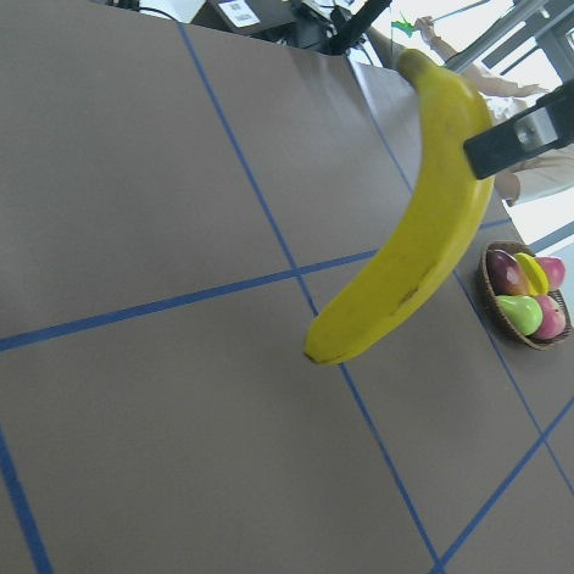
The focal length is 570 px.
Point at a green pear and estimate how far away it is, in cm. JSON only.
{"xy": [523, 311], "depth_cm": 100.5}
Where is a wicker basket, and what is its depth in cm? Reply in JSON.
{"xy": [510, 246], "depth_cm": 114.7}
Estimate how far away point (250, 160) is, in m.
0.766
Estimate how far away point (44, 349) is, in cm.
47.1
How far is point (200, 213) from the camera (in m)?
0.659
